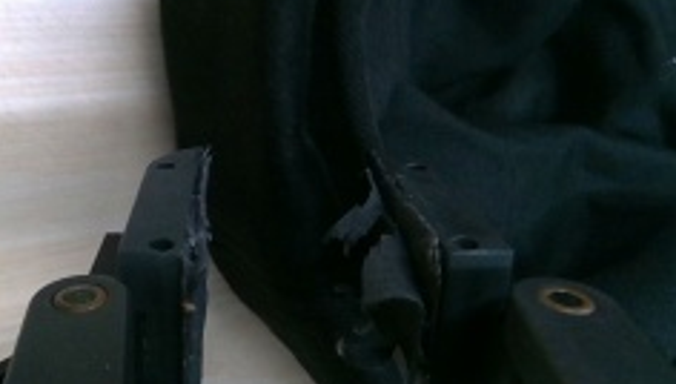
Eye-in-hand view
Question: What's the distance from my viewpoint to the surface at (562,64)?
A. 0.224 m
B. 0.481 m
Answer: A

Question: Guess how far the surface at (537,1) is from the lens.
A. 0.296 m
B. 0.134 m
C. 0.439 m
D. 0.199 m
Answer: D

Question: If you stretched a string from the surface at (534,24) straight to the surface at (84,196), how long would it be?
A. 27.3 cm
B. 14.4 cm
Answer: B

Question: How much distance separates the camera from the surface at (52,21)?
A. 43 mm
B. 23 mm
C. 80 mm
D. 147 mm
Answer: D

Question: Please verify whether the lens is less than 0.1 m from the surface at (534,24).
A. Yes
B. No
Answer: B

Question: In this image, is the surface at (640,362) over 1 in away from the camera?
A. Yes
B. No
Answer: A

